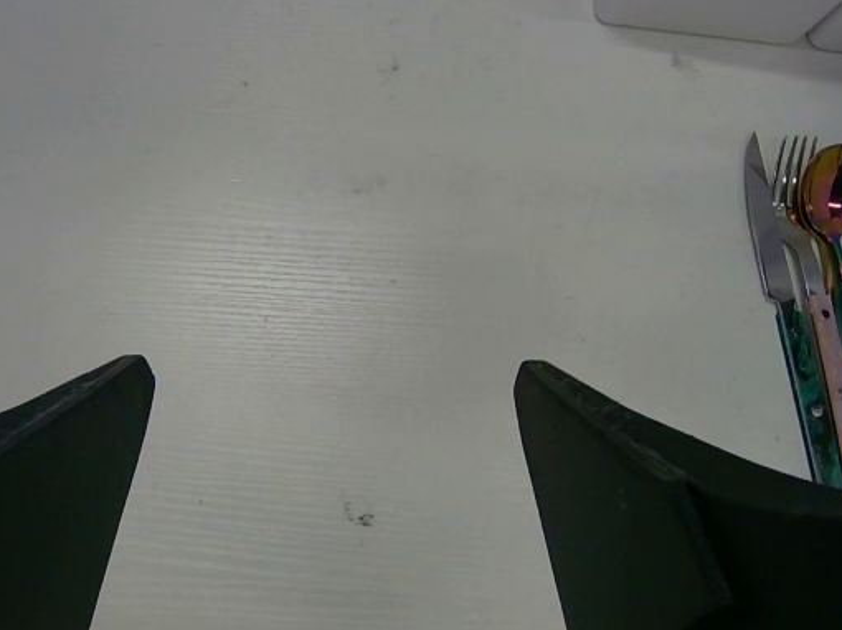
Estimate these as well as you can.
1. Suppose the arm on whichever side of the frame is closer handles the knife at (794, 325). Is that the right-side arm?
Yes
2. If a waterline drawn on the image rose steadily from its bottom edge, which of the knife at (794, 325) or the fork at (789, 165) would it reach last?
The fork
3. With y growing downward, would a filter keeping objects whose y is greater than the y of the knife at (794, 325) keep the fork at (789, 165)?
No
